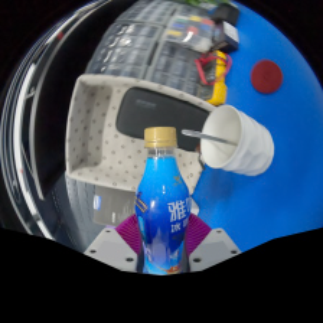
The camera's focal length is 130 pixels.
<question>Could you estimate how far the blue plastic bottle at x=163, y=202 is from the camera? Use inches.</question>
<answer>3.6 inches</answer>
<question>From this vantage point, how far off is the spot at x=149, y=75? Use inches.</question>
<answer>11.6 inches</answer>
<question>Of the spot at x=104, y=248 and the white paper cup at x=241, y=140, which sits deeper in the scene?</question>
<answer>The white paper cup at x=241, y=140</answer>
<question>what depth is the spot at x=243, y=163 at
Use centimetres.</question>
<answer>12.5 centimetres</answer>
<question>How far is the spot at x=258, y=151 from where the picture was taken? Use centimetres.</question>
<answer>11.6 centimetres</answer>
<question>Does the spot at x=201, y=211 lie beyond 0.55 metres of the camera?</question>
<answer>No</answer>
